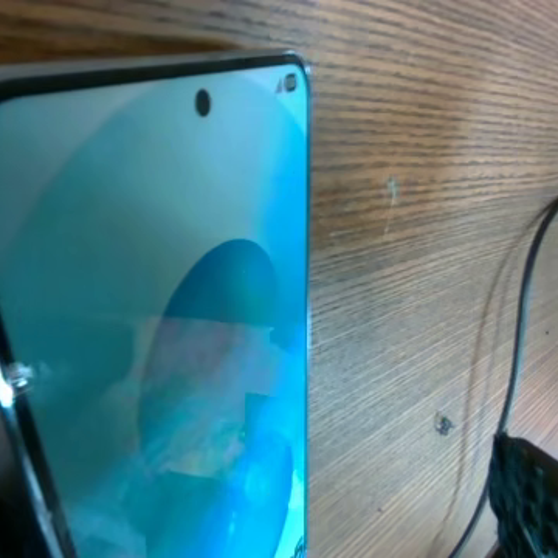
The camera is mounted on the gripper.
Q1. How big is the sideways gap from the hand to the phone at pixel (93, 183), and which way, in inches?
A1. Left 1.0 in.

